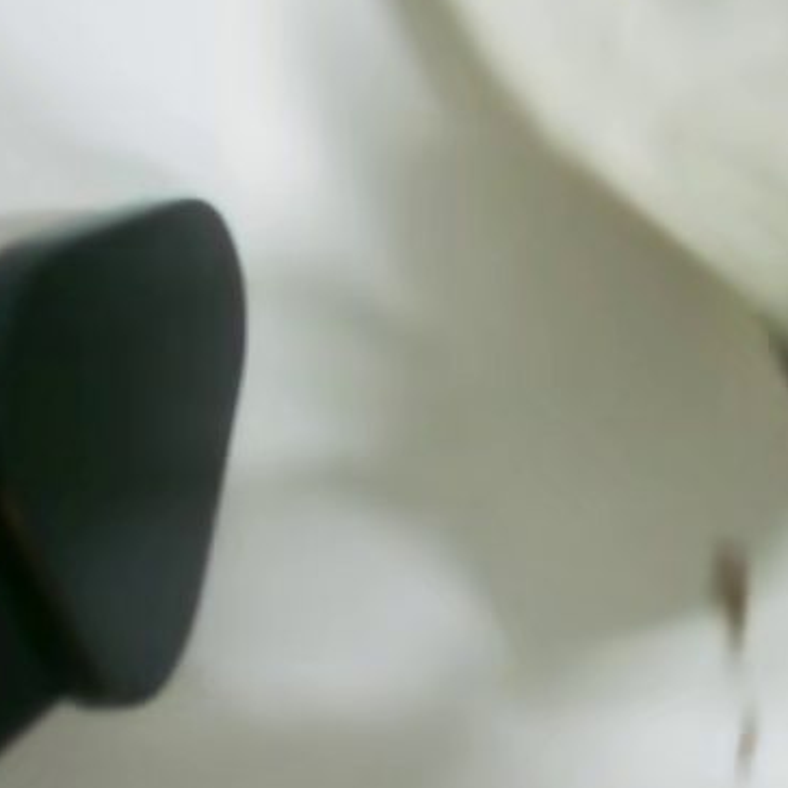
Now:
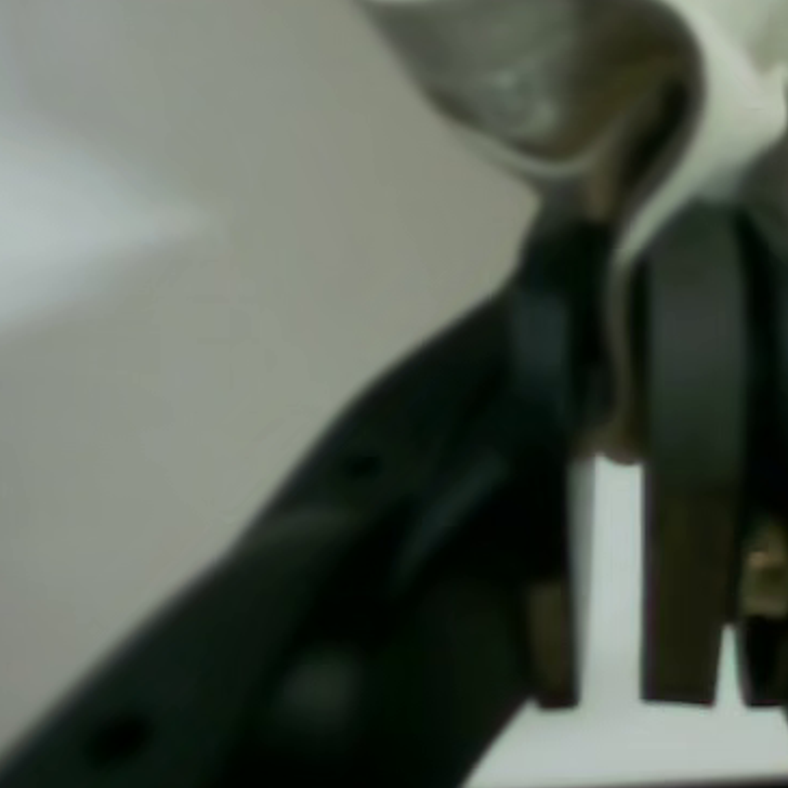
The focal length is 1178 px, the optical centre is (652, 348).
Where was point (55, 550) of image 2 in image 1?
out of view
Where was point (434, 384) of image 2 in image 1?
on the gripper
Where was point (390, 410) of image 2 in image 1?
on the gripper
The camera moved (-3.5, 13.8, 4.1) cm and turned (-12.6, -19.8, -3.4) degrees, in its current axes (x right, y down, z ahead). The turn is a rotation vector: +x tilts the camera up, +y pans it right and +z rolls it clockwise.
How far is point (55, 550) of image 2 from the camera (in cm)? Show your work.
Same point in image 1: out of view, so can't triangulate
Depth by eye ≈ 18.7 cm
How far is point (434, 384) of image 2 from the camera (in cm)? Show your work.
Same point in image 1: it moves with the camera, so can't triangulate
Depth by eye ≈ 9.4 cm
